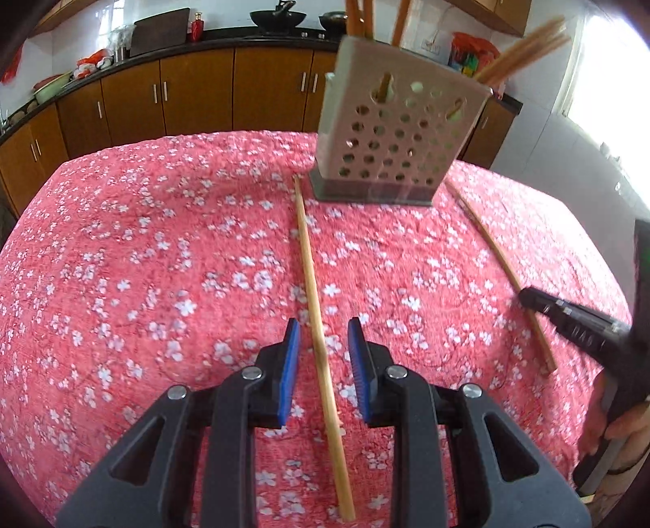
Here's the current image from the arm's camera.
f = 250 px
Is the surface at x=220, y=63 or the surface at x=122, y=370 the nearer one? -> The surface at x=122, y=370
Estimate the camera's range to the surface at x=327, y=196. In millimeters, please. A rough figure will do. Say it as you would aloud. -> Two hundred eighteen millimetres
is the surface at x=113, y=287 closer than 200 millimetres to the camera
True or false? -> True
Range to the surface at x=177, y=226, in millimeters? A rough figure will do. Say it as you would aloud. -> One hundred seventy-four millimetres
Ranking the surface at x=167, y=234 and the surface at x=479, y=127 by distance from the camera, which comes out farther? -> The surface at x=479, y=127
